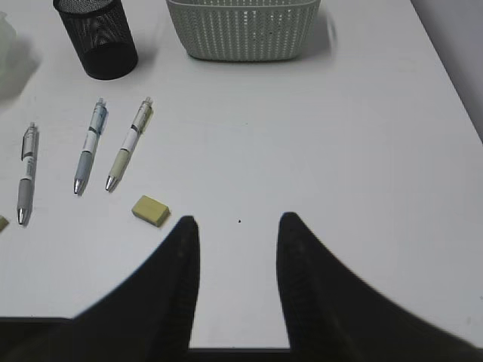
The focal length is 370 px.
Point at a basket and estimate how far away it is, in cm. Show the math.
Pixel: (241, 30)
Edge pixels: (176, 31), (309, 31)
Span in the image = 309 - 176 = 133 px
Real span ≈ 18.0 cm
Distance from the camera = focal length * real span / span in the image = 370 * 18.0 / 133 = 50.1 cm
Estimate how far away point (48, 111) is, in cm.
48.2
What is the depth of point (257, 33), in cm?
48.4
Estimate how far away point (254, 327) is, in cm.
31.4
